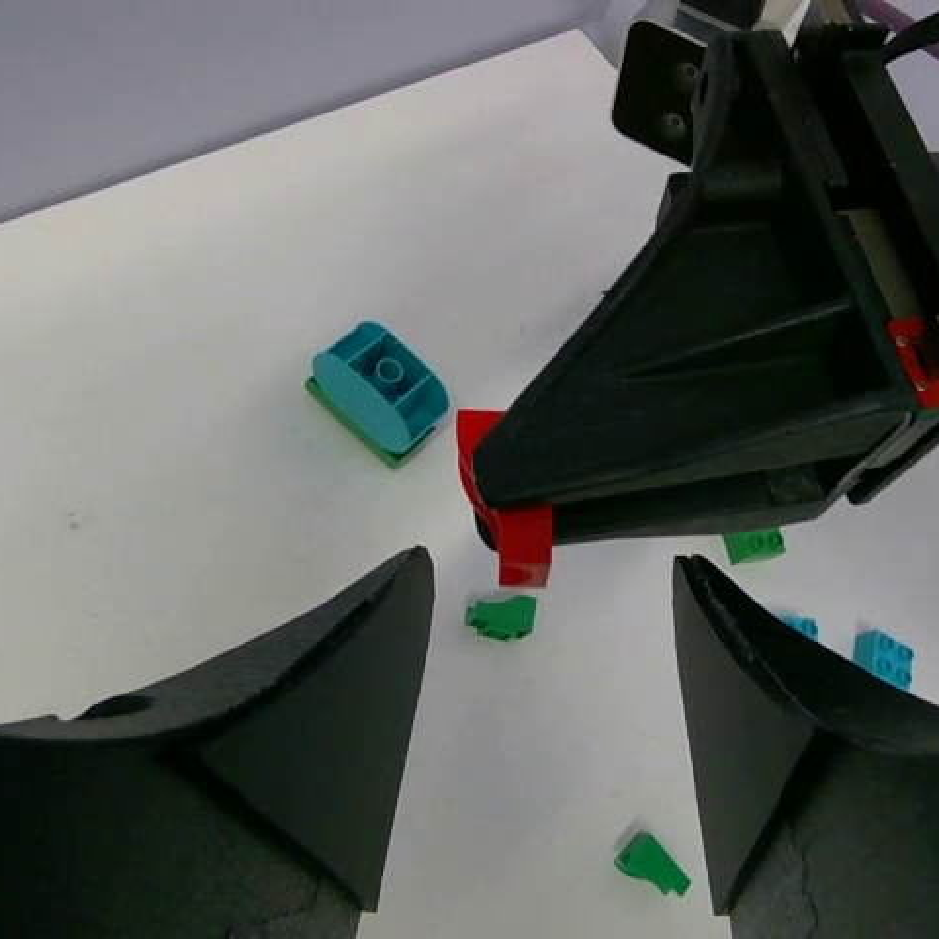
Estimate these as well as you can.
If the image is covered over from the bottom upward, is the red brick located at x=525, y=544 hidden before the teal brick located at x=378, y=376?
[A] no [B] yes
B
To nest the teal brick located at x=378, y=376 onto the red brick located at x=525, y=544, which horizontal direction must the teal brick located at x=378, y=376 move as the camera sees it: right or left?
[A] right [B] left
A
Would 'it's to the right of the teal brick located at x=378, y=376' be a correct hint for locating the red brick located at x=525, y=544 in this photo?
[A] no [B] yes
B
